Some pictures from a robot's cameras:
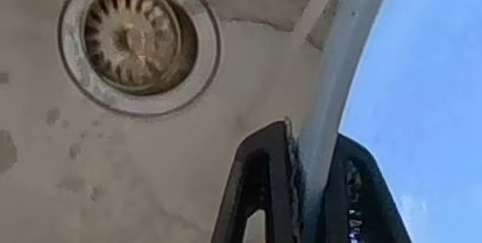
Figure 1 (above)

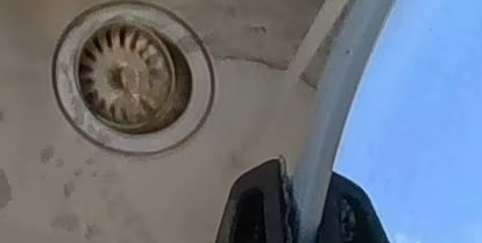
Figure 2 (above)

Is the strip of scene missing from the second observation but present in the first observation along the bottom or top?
Bottom.
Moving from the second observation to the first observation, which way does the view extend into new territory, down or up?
Down.
